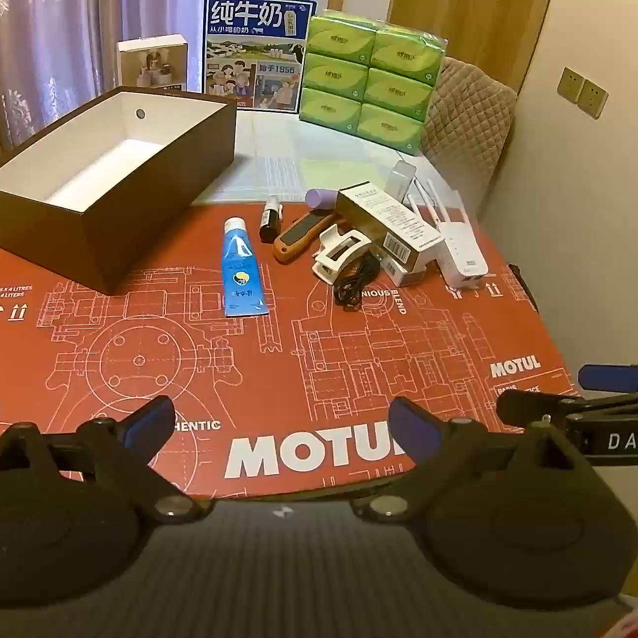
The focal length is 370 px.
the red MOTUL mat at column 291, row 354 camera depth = 36.3 centimeters.
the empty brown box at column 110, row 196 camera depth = 32.2 centimeters.
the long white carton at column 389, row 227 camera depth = 41.6 centimeters.
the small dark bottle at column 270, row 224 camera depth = 45.8 centimeters.
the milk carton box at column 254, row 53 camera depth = 63.0 centimeters.
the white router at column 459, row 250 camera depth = 43.8 centimeters.
